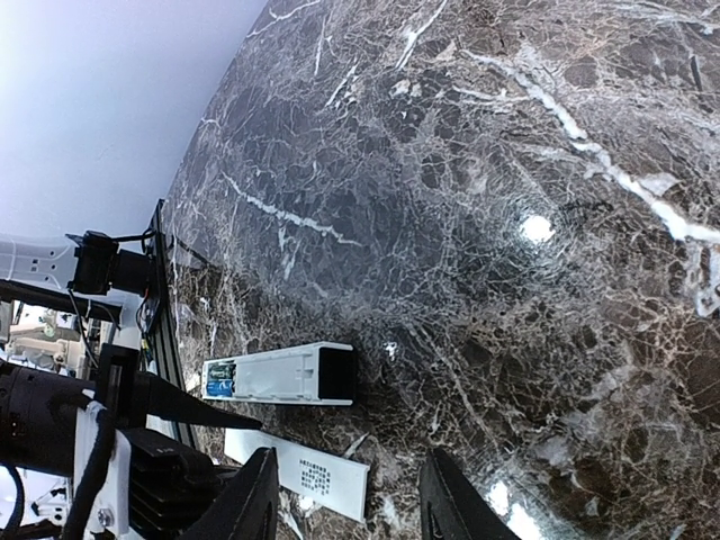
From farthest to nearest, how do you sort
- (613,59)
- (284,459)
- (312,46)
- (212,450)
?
(312,46), (212,450), (284,459), (613,59)

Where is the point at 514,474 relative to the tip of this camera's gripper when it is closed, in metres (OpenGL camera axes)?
(0.058, -0.020, -0.021)

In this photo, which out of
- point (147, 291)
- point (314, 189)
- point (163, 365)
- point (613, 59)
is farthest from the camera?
point (147, 291)

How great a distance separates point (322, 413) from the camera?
0.197 m

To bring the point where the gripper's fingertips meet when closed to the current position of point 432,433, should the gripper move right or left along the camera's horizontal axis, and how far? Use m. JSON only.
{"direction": "right", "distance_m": 0.033}

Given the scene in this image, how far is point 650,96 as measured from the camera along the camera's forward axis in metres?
0.102

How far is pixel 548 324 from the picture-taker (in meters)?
0.121

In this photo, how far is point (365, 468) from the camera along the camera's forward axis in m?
0.164

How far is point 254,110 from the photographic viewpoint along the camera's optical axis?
39.3 cm

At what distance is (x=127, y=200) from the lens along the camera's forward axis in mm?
655

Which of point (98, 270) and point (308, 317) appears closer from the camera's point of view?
point (308, 317)

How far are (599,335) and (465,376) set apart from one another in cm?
5.4

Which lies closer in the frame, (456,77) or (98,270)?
(456,77)

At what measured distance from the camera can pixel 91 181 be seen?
1.973 ft

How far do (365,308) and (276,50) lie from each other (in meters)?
0.366

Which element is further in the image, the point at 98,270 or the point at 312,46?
the point at 98,270

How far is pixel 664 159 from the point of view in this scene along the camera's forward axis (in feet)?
0.318

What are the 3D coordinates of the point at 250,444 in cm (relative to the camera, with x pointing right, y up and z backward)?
(-6.8, -12.0, -24.2)

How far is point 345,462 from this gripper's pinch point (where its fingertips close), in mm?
91

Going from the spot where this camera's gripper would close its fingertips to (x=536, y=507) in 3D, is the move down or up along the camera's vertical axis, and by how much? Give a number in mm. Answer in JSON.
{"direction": "down", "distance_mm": 29}

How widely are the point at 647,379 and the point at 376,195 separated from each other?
157 millimetres

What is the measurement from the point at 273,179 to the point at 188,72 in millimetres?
438

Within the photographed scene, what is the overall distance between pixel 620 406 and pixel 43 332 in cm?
152.3

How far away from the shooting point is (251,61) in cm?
47.0

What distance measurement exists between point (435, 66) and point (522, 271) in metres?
0.130

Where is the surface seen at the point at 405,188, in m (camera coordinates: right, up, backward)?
(0.028, 0.041, -0.190)

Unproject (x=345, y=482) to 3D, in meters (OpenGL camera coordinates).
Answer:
(-0.002, -0.104, -0.171)
